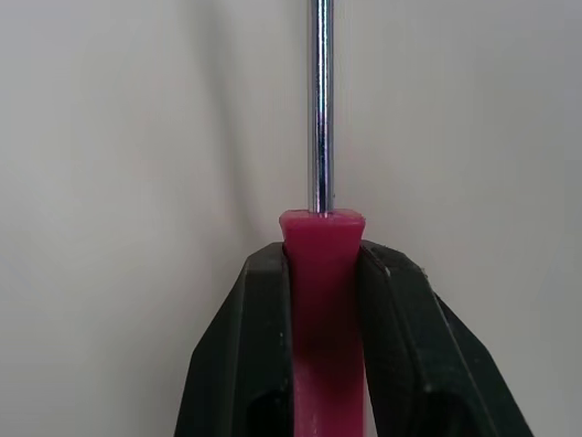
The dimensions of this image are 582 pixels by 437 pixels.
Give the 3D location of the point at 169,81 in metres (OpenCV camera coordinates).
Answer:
(-0.034, -0.039, 0.121)

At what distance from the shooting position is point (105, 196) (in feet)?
0.375

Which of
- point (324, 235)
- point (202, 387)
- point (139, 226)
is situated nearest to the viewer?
point (202, 387)

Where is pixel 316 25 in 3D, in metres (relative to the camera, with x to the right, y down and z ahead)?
(0.006, -0.043, 0.095)

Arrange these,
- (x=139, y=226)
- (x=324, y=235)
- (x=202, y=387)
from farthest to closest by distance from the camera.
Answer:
(x=139, y=226)
(x=324, y=235)
(x=202, y=387)

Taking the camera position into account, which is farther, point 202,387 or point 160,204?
point 160,204

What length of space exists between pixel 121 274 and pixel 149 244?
10 millimetres

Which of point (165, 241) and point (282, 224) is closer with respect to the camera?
point (282, 224)

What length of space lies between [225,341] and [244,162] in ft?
0.211

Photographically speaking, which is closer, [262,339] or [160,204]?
[262,339]

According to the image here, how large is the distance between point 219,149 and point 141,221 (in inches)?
1.14

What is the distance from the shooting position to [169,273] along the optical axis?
114 mm

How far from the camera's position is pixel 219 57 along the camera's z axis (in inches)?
4.88

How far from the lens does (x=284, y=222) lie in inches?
3.51

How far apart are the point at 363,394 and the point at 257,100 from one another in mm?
82

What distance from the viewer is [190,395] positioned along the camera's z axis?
6.1 centimetres

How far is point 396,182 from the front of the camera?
0.127m

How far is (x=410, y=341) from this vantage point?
64 mm

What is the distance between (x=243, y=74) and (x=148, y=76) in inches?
1.05

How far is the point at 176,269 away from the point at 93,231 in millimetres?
24

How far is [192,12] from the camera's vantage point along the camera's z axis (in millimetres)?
124

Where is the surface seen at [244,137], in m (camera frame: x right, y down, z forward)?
(-0.013, -0.023, 0.122)

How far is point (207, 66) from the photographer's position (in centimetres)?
12.3
